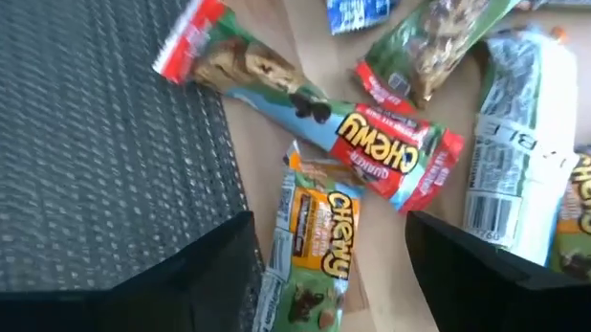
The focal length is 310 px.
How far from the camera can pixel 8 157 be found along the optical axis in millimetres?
161

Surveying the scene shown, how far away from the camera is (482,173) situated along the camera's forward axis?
5.22 inches

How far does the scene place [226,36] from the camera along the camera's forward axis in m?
0.135

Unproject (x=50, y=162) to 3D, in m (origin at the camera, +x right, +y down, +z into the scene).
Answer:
(-0.125, -0.002, 0.159)

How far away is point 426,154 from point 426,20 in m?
0.060

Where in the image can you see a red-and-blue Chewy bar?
(306, 117)

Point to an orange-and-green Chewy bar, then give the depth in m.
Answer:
(314,250), 0.124 m

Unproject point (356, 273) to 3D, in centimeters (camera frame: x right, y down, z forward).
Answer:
(2.8, 4.9, 14.0)

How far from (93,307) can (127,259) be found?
0.132 metres

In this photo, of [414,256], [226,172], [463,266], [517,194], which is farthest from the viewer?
[226,172]

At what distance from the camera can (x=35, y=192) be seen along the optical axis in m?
0.158

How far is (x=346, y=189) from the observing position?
0.425 ft

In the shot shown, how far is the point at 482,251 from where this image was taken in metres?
0.072

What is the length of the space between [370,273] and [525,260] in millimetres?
79

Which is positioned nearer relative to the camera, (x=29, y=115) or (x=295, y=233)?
(x=295, y=233)

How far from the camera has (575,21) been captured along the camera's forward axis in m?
0.145

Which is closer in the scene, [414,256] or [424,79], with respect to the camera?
[414,256]

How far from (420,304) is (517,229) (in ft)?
0.168

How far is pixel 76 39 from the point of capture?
16.6 centimetres
